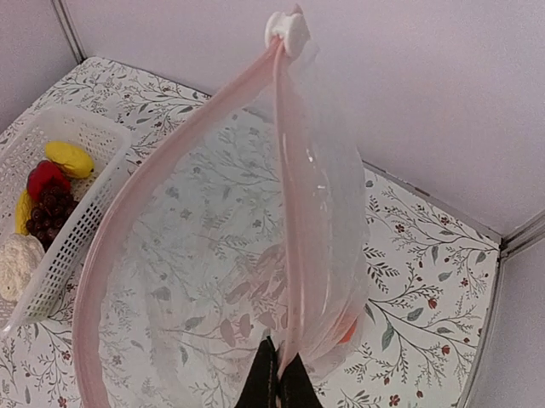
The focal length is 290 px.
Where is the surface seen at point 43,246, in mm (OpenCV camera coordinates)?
(-339, 65, 330)

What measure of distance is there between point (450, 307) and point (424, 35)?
0.377 m

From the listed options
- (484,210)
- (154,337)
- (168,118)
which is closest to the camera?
(154,337)

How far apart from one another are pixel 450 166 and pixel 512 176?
105 mm

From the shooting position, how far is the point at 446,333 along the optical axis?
339 millimetres

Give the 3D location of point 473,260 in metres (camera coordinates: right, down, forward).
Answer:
(0.329, 0.096, 0.396)

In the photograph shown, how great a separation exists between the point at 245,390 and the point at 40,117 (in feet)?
1.873

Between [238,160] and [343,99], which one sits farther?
[238,160]

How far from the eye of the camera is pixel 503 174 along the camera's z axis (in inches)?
13.73

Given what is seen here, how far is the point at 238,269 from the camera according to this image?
379 mm

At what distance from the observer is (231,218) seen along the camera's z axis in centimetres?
41.7

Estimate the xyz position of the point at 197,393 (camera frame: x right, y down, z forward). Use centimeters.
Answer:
(-9.3, 23.5, 29.5)

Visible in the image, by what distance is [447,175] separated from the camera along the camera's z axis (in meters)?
0.418

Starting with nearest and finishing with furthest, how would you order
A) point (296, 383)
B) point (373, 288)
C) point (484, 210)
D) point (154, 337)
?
point (296, 383)
point (154, 337)
point (373, 288)
point (484, 210)

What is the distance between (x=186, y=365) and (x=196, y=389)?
0.112 feet

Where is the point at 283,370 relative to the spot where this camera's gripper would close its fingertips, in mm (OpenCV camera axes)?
(1, -5, -21)

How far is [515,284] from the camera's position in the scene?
373mm

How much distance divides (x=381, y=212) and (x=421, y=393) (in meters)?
0.281

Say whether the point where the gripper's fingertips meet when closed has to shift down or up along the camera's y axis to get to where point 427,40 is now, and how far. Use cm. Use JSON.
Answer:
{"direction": "up", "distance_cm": 24.9}

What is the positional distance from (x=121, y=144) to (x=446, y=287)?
52.7 cm

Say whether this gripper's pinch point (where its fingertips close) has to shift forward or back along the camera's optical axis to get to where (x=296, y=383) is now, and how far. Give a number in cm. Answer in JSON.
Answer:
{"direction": "back", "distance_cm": 2.8}

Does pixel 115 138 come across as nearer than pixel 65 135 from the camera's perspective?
Yes

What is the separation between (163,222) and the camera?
1.339 feet

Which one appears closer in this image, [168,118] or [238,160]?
[238,160]

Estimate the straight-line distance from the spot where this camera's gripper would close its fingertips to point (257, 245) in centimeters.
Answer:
30.4

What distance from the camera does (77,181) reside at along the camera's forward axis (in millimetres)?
435

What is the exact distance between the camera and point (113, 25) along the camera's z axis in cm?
52.8
